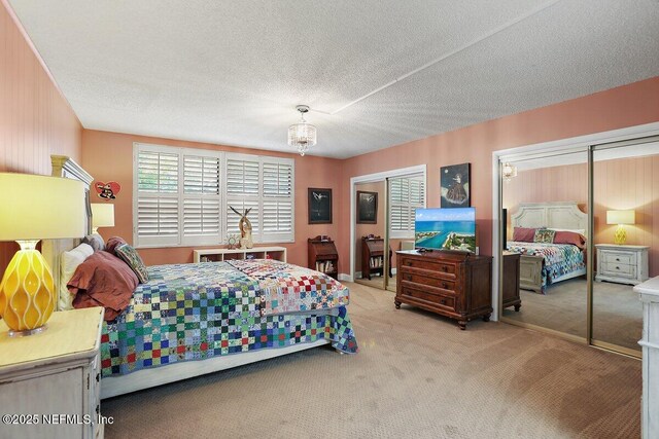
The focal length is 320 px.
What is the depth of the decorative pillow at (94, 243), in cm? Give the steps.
Opposite edges: (81, 242), (104, 242)
Physical size ≈ 21.3 cm
Size in pixels = 104 − 81 = 23 px
Depth = focal length × physical size ÷ size in pixels = 320 × 21.3 ÷ 23 = 296.3 cm
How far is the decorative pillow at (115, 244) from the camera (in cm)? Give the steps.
Opposite edges: (120, 237), (107, 252)
Physical size ≈ 18.5 cm
Size in pixels = √((120 − 107)² + (252 − 237)²) = 20 px
Depth = focal length × physical size ÷ size in pixels = 320 × 18.5 ÷ 20 = 296.0 cm
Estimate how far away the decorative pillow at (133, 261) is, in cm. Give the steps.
Opposite edges: (117, 244), (148, 280)
Physical size ≈ 40.2 cm
Size in pixels = √((148 − 117)² + (280 − 244)²) = 48 px
Depth = focal length × physical size ÷ size in pixels = 320 × 40.2 ÷ 48 = 268.0 cm
